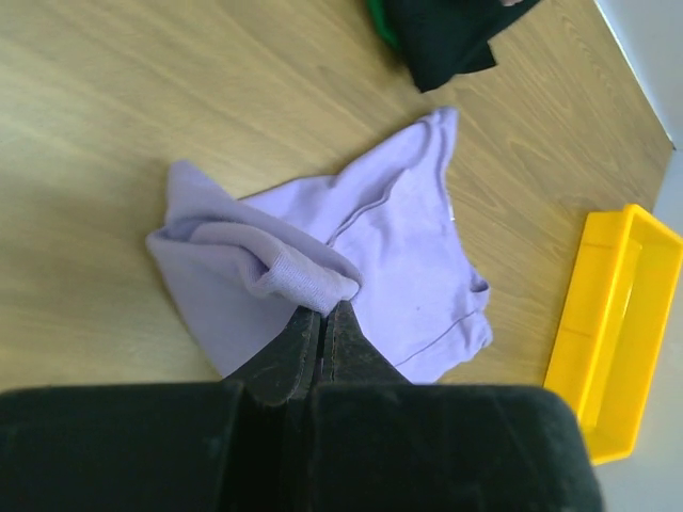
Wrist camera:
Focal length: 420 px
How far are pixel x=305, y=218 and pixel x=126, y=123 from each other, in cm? 13.2 centimeters
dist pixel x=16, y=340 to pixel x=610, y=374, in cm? 82.6 centimeters
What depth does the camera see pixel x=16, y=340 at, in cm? 23.4 centimeters
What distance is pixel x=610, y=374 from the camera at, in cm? 72.0 centimeters
